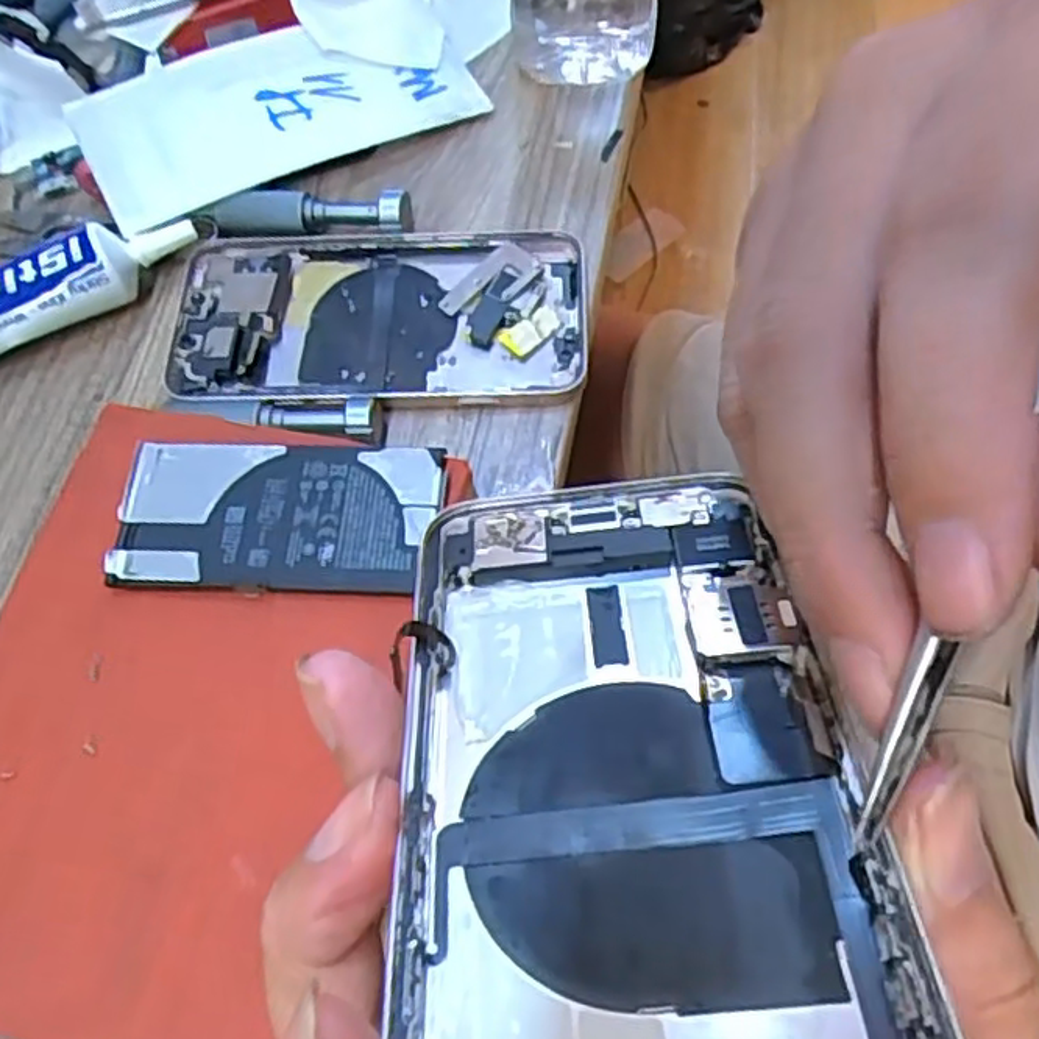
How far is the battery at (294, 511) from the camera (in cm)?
24.6
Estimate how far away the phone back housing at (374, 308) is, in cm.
32.4
